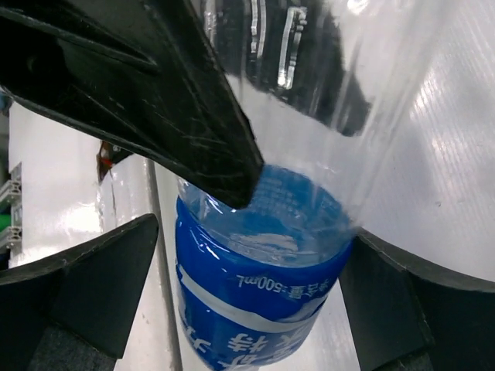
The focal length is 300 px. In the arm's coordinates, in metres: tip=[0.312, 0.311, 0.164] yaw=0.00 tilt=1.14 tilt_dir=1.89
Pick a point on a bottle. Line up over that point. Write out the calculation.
Bottle: pixel (326, 147)
Going straight down, the gripper lands at: (342, 227)
Offset right in the image ≈ -0.009 m
Offset up in the image ≈ 0.074 m
Image right, in the arm's axes = (cos(yaw), sin(yaw)) = (cos(0.00), sin(0.00)) = (1.000, 0.000)
Image up, in the arm's axes = (-sin(yaw), cos(yaw)) = (0.000, 1.000)
Move = offset right × image right + offset up × image up = -0.009 × (1.000, 0.000) + 0.074 × (0.000, 1.000) = (-0.009, 0.074) m
Target = tip + move = (0.312, 0.311) + (-0.009, 0.074) = (0.303, 0.385) m
Length of the move = √((-0.009)² + 0.074²) = 0.075 m
Already lined up (within 0.02 m)? 0.075 ≥ 0.02, so no
